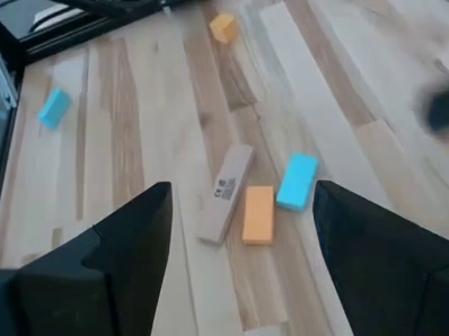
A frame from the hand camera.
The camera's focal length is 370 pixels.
[request] If the tan block seen at (223,193) and the cyan block seen at (297,180) swapped places, on which side of the cyan block seen at (297,180) would the tan block seen at (223,193) then be in the image, right or left?
A) right
B) left
[reply] A
[request] To widen the gap between the cyan block seen at (297,180) and the tan block seen at (223,193) by nudging only the tan block seen at (223,193), which side of the tan block seen at (223,193) do you touch, right or left, in the camera's view?
A) right
B) left
[reply] A
[request] From the camera's perspective, if the gripper moves sideways to knock the orange block seen at (258,215) aside, is the gripper side closest to the orange block seen at (258,215) its right or left?
A) left
B) right
[reply] B
[request] Is the orange block seen at (258,215) inside a full-height crop that spans from the image's right edge to the gripper?
A) yes
B) no
[reply] A
